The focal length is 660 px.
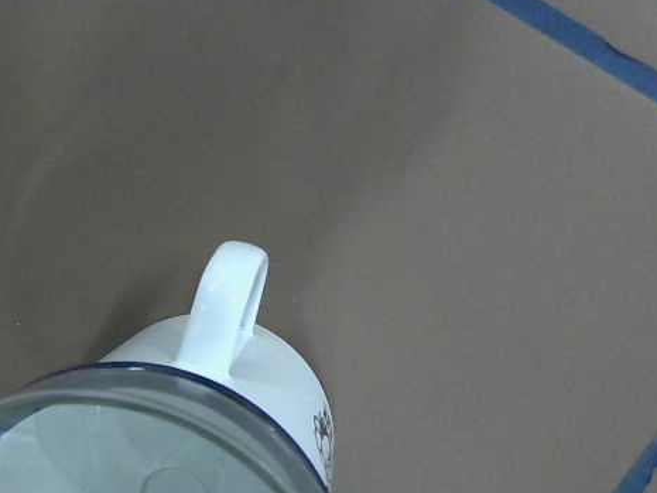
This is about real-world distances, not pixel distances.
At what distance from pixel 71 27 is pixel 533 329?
210mm

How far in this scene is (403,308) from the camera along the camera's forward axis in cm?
25.2

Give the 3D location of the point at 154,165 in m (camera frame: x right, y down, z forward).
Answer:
(-0.067, -0.031, 0.250)

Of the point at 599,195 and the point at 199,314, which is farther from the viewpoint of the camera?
the point at 599,195

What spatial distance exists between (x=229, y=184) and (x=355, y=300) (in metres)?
0.066

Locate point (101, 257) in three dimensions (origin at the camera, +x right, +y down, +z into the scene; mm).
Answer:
(-90, 4, 254)

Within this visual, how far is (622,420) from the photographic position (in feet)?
0.834

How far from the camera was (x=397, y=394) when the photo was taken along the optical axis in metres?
0.256

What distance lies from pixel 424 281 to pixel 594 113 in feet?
0.282

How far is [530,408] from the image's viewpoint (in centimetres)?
25.5

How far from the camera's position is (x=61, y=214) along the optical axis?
0.253m

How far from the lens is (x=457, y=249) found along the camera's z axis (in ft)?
0.818

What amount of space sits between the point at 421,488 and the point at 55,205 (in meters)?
0.181

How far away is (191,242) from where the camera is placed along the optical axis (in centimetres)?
25.3

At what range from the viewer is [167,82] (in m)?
0.246

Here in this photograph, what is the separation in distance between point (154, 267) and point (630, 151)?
7.20 inches

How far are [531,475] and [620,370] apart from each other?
52 millimetres

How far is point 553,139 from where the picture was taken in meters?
0.244

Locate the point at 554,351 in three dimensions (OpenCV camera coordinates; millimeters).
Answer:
(85, 39, 252)
